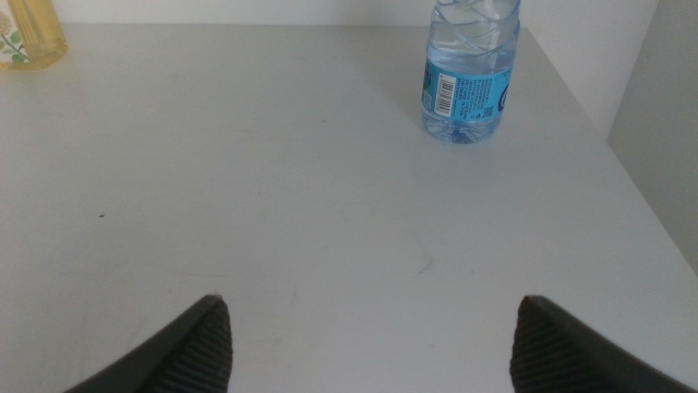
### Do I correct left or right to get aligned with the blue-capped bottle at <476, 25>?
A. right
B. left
A

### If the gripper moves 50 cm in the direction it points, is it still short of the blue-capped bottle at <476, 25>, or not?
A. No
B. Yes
A

